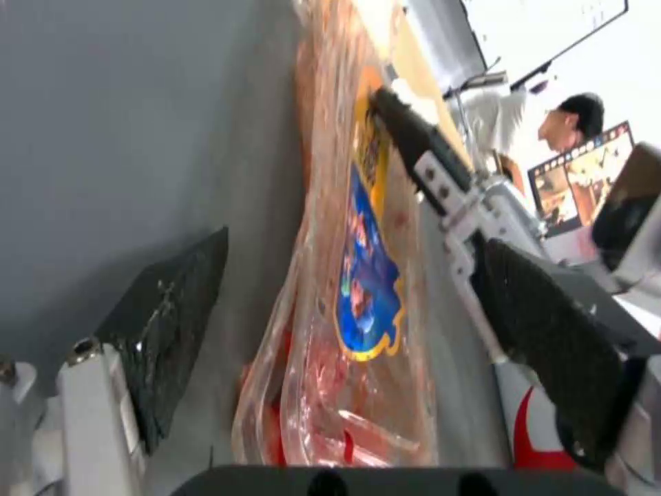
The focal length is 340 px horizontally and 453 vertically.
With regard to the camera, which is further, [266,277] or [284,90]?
[284,90]

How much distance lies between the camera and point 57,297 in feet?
0.265

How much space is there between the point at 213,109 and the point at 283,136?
4.3cm

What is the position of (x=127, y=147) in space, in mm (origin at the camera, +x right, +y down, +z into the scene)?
(-63, -24, 104)

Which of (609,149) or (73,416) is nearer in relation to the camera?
(73,416)

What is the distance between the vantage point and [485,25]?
2.673 meters

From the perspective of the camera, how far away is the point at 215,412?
108mm

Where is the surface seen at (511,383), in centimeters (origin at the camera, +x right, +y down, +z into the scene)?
(22.4, 12.2, 40.6)

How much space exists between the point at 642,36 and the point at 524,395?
136.38 inches

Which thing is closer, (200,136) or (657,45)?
(200,136)

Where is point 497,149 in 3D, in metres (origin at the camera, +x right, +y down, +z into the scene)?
(0.975, -0.434, 1.920)

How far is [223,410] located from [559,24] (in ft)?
11.286

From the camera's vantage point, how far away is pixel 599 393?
0.079 m

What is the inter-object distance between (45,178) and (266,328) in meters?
0.077

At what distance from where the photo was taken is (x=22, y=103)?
0.084 m

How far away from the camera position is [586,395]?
0.272 feet

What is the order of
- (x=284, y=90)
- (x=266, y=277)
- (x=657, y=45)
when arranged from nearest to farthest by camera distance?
(x=266, y=277)
(x=284, y=90)
(x=657, y=45)

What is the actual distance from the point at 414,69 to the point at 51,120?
0.519 meters

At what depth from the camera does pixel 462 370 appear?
0.321m

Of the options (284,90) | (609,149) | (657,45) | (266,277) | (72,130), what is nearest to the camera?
(72,130)

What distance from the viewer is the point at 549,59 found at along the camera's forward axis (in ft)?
9.288

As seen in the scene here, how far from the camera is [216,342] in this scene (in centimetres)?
11.4

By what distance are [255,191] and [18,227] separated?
0.082m
